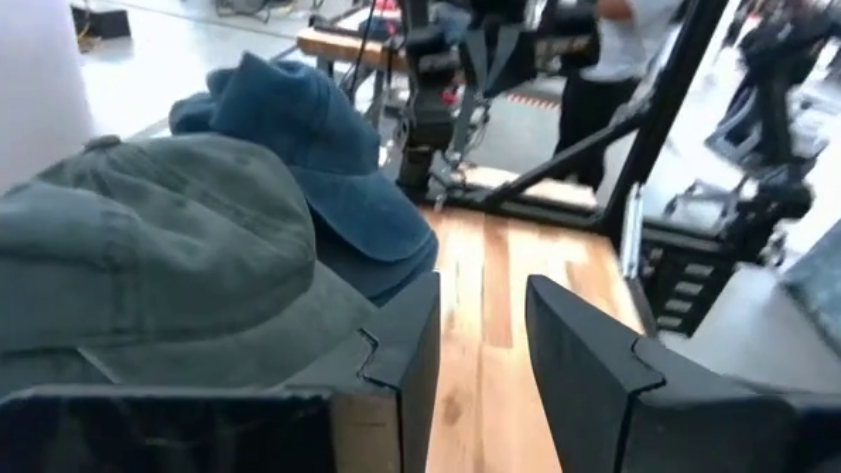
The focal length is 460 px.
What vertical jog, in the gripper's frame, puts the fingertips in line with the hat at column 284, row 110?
It's 2.3 cm up in the gripper's frame.
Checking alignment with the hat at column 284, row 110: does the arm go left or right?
Easy: left.
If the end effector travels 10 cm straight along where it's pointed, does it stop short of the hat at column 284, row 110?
Yes
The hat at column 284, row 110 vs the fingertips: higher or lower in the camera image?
The hat at column 284, row 110 is higher in the camera image.
